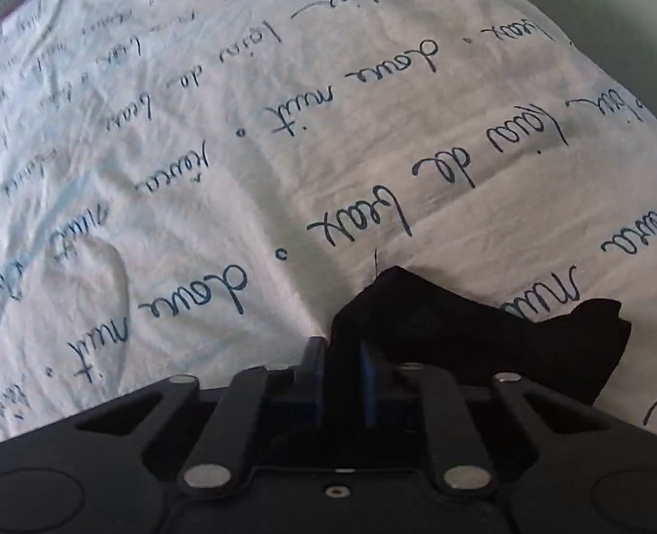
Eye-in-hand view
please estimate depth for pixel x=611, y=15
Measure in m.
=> 0.371 m
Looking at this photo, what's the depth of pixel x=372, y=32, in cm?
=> 19.9 cm
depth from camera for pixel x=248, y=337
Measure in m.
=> 0.148 m
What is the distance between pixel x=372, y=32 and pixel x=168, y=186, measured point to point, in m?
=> 0.125 m
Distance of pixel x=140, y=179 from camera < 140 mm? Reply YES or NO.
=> NO
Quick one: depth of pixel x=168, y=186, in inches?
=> 7.1 in
